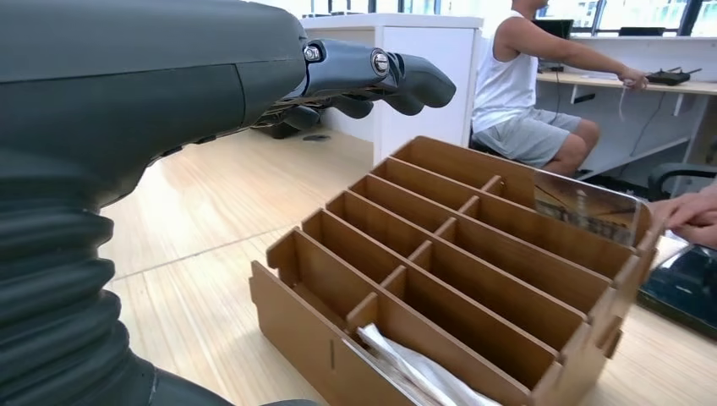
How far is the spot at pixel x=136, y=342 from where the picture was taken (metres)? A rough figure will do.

0.28

